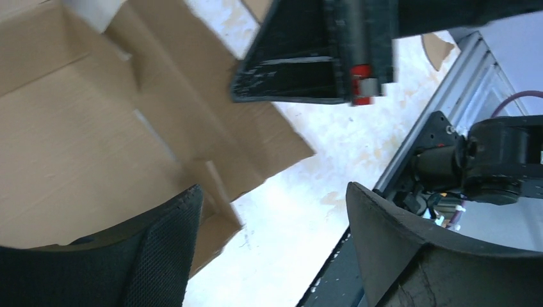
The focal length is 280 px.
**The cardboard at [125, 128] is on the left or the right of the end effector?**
left

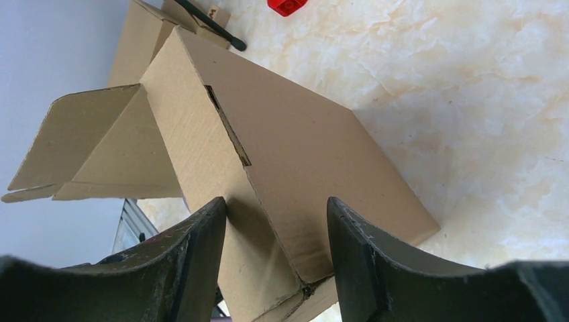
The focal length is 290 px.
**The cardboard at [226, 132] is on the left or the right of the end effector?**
left

